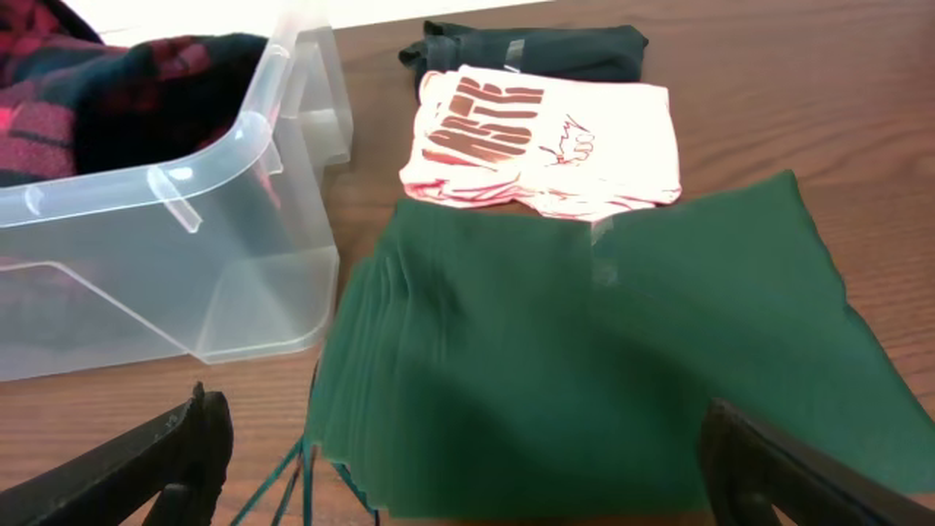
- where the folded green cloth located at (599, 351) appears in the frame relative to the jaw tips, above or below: above
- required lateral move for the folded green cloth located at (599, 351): right
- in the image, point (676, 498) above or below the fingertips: below
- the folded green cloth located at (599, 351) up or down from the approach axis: down
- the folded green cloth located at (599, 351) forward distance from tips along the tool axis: 0.105 metres
